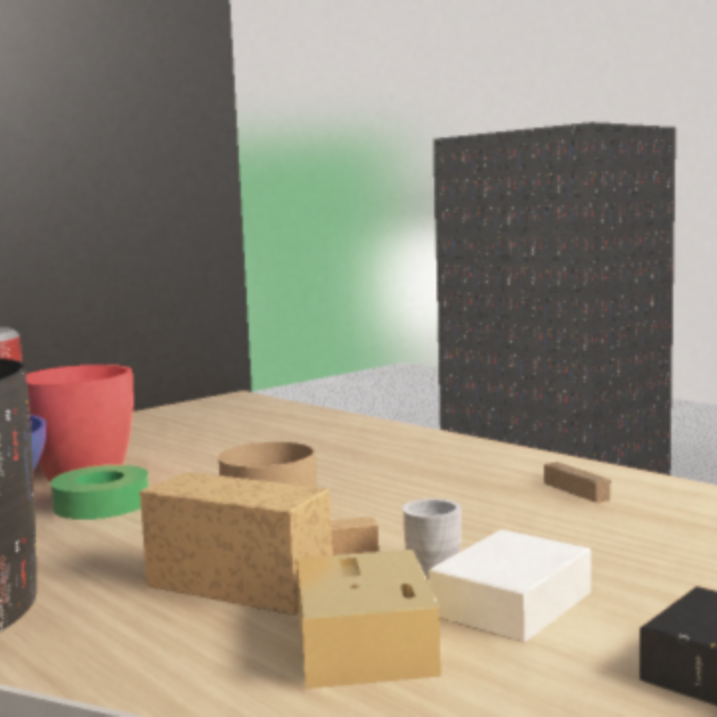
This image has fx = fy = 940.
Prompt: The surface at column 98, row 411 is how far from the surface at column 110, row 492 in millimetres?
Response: 87 mm

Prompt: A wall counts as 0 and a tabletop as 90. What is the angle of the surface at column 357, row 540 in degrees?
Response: 0 deg

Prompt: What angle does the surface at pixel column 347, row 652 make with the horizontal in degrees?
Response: 90 deg

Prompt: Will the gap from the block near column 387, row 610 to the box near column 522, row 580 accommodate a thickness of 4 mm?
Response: yes

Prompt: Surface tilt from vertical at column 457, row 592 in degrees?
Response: 0 deg

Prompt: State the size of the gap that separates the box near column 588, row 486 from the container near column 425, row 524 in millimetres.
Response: 137 mm

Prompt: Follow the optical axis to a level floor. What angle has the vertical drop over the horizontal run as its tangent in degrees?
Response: 9 deg

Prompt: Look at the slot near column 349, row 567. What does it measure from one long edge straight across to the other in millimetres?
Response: 8 mm

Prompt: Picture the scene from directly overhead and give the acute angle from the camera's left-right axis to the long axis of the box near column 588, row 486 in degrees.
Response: 62 deg

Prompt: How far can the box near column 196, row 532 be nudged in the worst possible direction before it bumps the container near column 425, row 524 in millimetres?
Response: 40 mm

